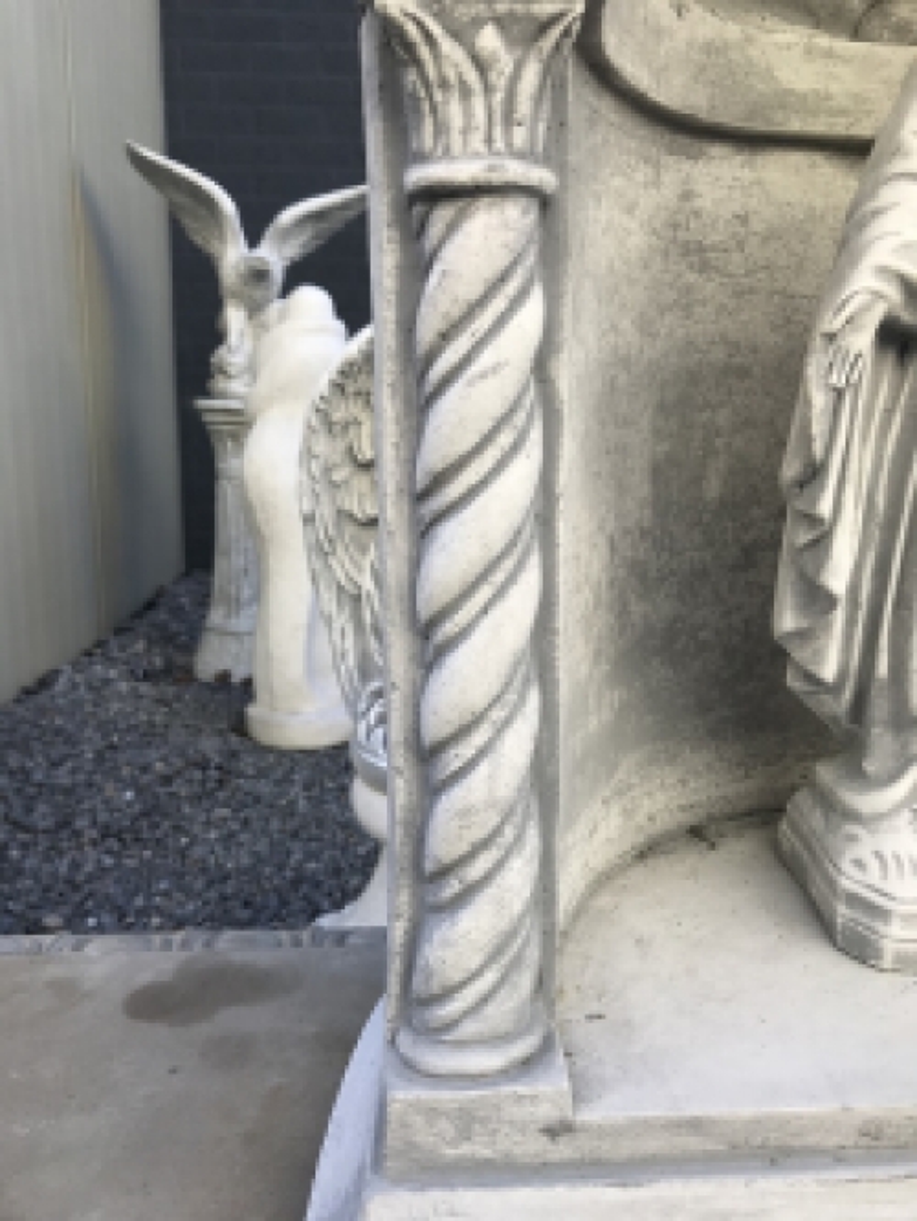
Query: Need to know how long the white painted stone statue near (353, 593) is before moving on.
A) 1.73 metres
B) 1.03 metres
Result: B
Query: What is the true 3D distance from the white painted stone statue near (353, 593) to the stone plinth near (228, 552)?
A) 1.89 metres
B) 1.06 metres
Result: A
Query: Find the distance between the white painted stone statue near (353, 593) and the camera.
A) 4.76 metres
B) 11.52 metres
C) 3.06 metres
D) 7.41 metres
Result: C
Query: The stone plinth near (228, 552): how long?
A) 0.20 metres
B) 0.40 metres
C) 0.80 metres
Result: C
